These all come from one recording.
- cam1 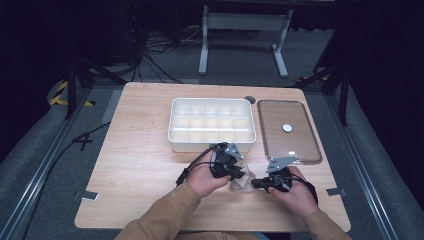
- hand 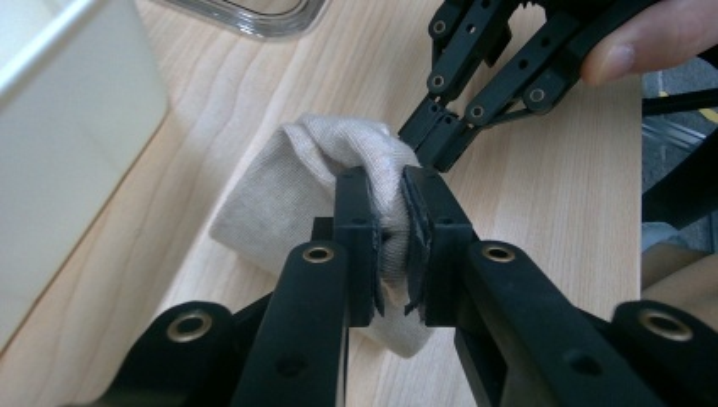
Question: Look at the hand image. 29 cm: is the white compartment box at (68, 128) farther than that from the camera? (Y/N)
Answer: N

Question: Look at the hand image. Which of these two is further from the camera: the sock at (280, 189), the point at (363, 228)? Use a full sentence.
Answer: Given the sock at (280, 189) and the point at (363, 228), the farther one from the lens is the sock at (280, 189).

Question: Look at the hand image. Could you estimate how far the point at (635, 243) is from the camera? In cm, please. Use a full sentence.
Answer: The z-distance from the camera to the point at (635, 243) is 19.6 cm.

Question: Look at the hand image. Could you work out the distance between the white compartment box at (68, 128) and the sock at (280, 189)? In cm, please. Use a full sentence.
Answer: The vector from the white compartment box at (68, 128) to the sock at (280, 189) has a length of 7.8 cm.

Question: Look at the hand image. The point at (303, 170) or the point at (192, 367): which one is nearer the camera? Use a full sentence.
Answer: In the comparison between the point at (303, 170) and the point at (192, 367), the closer to the camera is the point at (192, 367).

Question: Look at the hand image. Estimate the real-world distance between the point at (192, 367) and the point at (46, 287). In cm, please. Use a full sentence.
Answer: The real-world distance between the point at (192, 367) and the point at (46, 287) is approximately 13.8 cm.

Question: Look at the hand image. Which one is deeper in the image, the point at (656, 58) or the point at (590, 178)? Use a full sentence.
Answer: Measured from the camera, the farther of the point at (590, 178) and the point at (656, 58) is the point at (590, 178).

